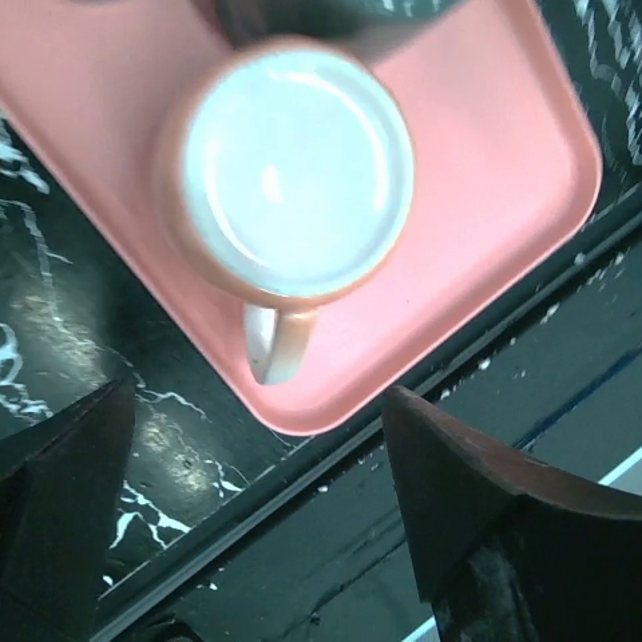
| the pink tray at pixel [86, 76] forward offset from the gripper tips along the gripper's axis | 13 centimetres |
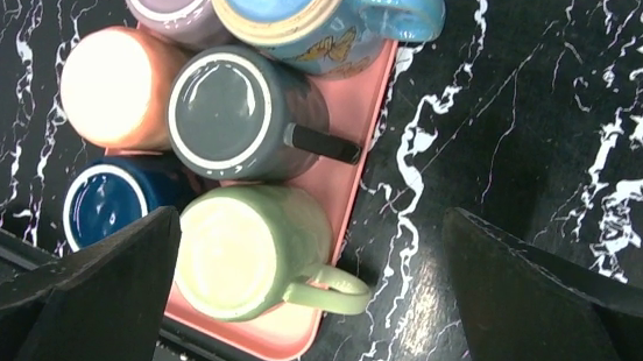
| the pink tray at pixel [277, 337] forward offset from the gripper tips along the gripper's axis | 4 centimetres |
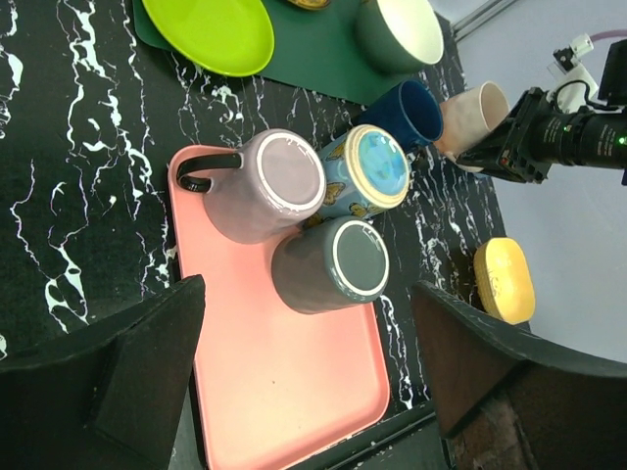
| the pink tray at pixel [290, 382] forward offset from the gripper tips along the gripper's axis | 5 centimetres |
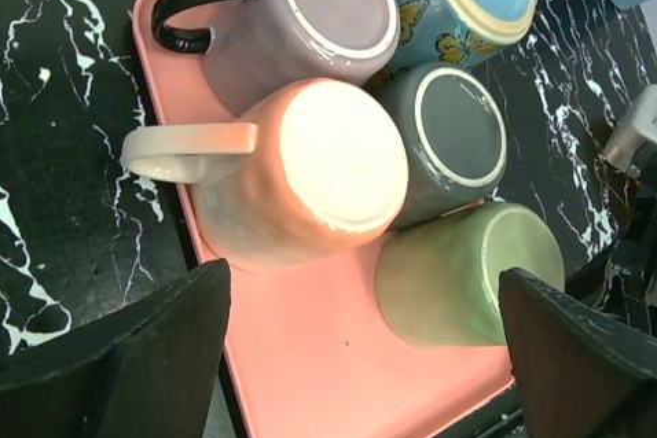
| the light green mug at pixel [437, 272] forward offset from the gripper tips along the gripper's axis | 9 centimetres |
